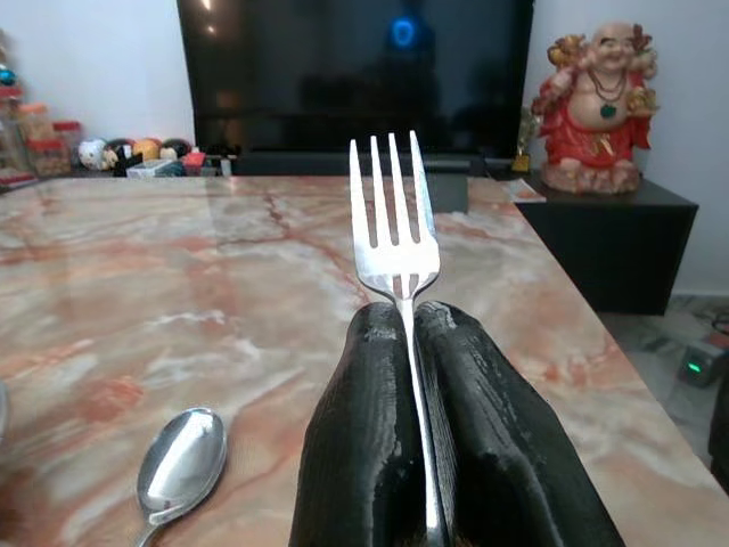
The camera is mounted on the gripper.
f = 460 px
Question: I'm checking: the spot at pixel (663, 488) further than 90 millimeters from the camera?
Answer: yes

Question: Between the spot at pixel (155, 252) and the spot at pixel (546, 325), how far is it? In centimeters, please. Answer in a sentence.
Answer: A string stretched from the spot at pixel (546, 325) to the spot at pixel (155, 252) would measure 41.9 centimeters.

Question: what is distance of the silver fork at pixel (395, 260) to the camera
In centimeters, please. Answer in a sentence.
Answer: The z-distance from the camera to the silver fork at pixel (395, 260) is 12.8 centimeters.

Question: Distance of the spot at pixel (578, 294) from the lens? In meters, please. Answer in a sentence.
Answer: The distance from the camera to the spot at pixel (578, 294) is 0.411 meters.

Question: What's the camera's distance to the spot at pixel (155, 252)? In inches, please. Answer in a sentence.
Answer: Relative to the camera, the spot at pixel (155, 252) sits at a depth of 20.7 inches.

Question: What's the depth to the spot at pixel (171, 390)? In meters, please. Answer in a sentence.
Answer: Relative to the camera, the spot at pixel (171, 390) sits at a depth of 0.301 meters.

